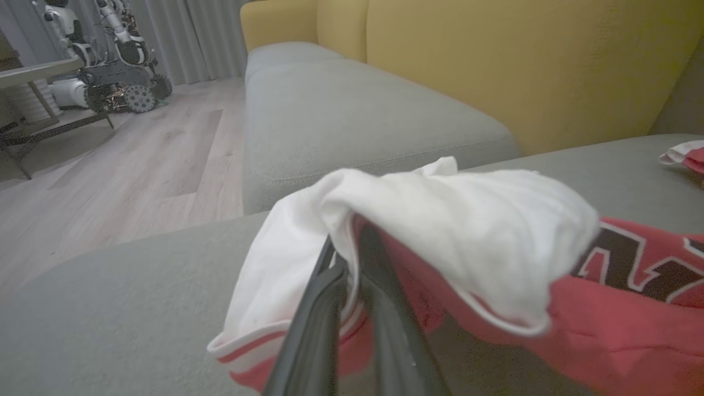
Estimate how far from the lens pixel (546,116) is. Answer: 529 millimeters.
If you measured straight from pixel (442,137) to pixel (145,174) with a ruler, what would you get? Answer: 1307 millimeters.
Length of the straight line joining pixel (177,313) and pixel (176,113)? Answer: 2305 millimeters.
